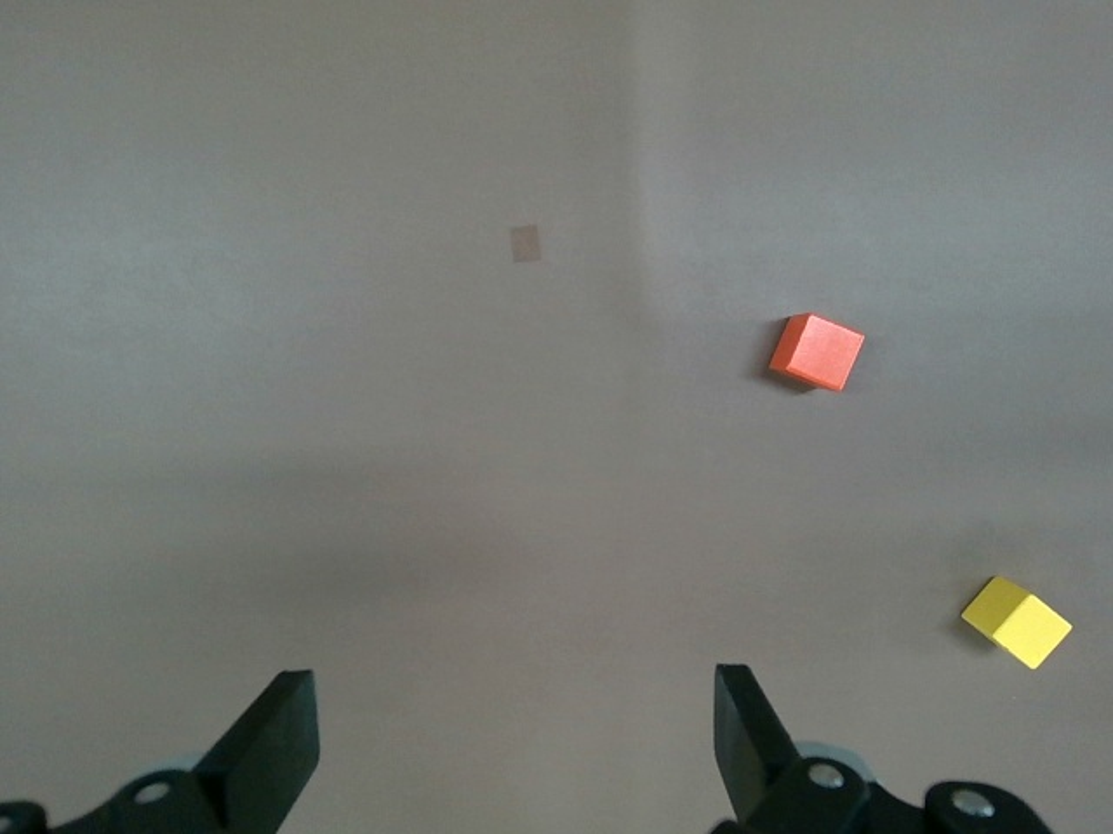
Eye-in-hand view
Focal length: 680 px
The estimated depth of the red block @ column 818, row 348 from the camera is 54.1 cm.
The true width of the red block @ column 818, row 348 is 6.1 cm.
